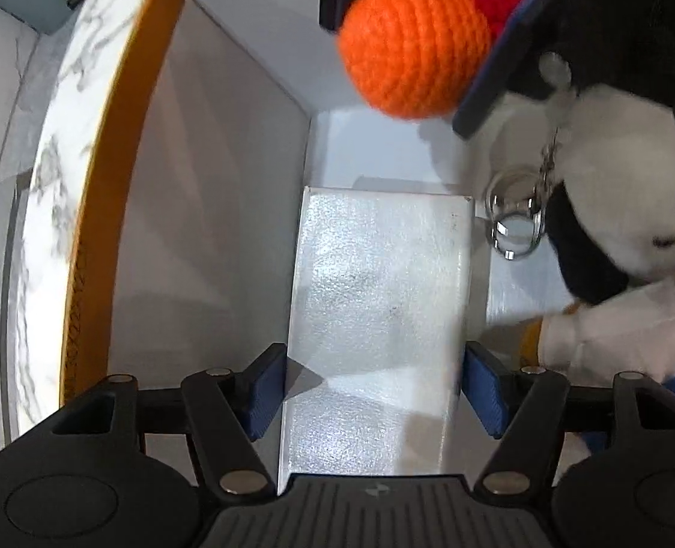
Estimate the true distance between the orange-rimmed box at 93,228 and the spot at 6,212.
About 150.5 centimetres
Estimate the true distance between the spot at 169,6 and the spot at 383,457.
About 16.4 centimetres
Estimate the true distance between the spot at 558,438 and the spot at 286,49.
About 16.3 centimetres
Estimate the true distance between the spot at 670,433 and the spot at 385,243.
About 8.6 centimetres
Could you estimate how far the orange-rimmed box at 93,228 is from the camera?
About 12.0 centimetres
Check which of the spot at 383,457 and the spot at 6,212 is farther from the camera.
The spot at 6,212
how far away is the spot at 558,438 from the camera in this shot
About 7.0 centimetres
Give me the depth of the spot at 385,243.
About 12.1 centimetres
